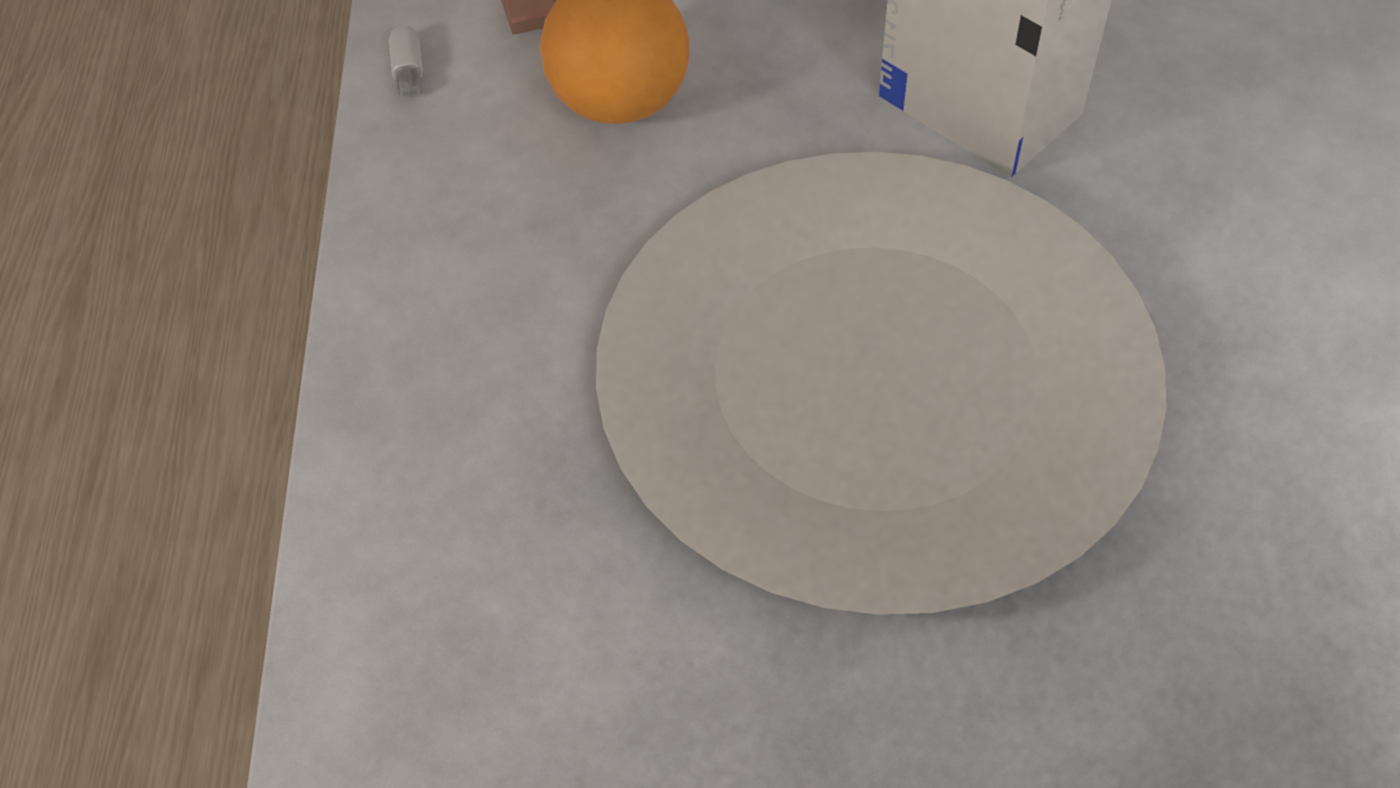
Nearer to camera: the spot at 870,623, or the plug seen at 406,60?
spot at 870,623
Can you estimate how far the plate seen at 881,383 is from the spot at 797,396? Measure in cm. Number only.
4.1
Depth to the spot at 722,235, please. Measure in cm. Number only.
74.2
How far into the scene is the plate seen at 881,383, counting from the camera? Measure in cm. Number only.
69.6
depth of the spot at 692,466
Measure in cm. Number only.
66.4
Is it the spot at 1262,385 or the spot at 127,196 that's closer to the camera?
spot at 1262,385
Compute the depth of the spot at 1008,98 in camera coordinates. Measure in cm. Number only.
73.5
